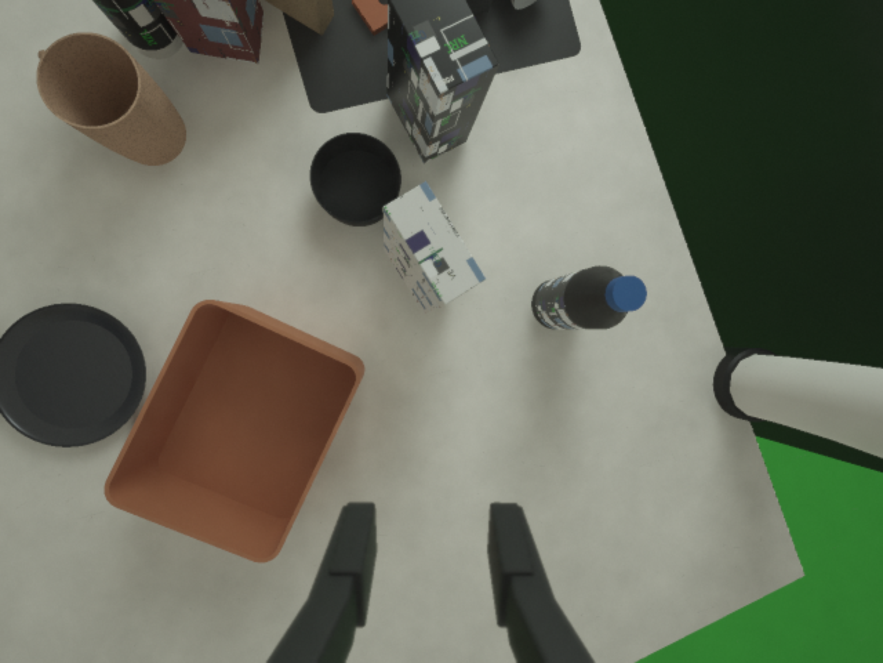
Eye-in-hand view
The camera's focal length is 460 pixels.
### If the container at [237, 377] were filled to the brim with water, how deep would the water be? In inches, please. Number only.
3.4

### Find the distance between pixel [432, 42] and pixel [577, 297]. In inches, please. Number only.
9.7

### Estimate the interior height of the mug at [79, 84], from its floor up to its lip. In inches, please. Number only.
4.0

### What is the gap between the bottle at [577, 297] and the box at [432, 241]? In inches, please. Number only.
3.7

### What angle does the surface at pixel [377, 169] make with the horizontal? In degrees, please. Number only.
1

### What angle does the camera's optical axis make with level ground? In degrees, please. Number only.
83

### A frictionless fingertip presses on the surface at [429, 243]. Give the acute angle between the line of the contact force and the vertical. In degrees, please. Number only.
0

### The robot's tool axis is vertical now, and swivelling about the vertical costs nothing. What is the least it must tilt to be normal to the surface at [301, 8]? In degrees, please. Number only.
90

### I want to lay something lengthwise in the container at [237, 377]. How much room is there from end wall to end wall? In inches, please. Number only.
7.6

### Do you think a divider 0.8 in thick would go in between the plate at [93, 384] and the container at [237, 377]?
yes

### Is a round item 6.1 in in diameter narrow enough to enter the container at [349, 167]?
no

